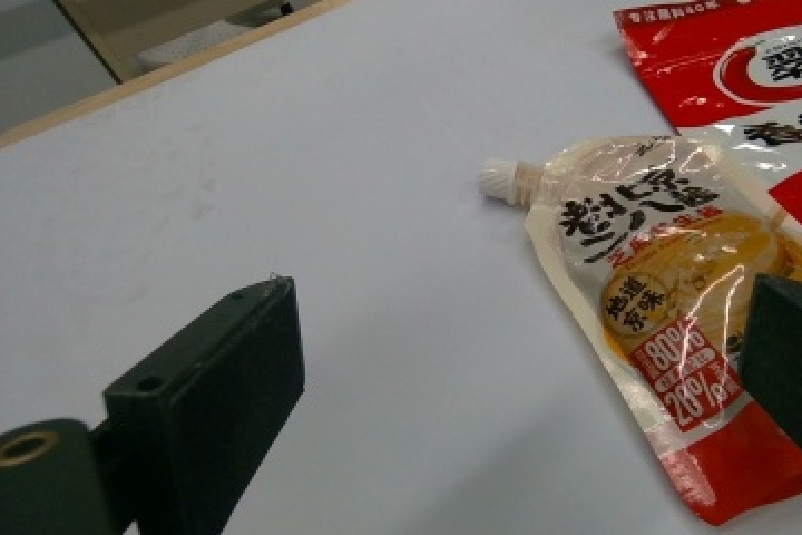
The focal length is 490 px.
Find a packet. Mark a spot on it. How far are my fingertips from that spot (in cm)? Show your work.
Where the fingertips would meet: pixel (511, 299), depth ≈ 11.4 cm
Packet: pixel (656, 237), depth ≈ 17.9 cm
Ahead = object depth - fingertip depth = 17.9 - 11.4 = 6.5 cm
Right of the fingertips ≈ 5.9 cm
Down from the fingertips ≈ -1.9 cm
Total distance = √(ahead² + right² + down²) = √(6.5² + 5.9² + (-1.9)²) = 9.0 cm
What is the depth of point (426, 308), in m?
0.195
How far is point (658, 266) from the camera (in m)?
0.170
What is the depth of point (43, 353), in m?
0.212
